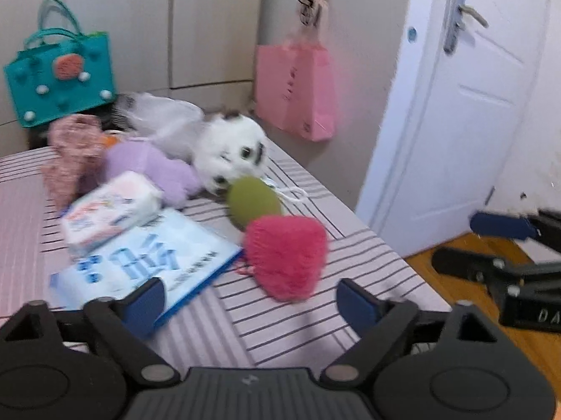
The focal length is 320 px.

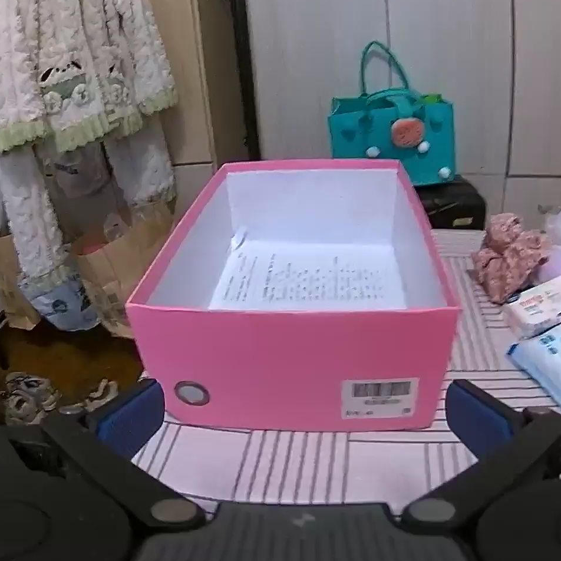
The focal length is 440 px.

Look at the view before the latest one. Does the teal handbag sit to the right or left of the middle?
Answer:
left
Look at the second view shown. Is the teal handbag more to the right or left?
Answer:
right
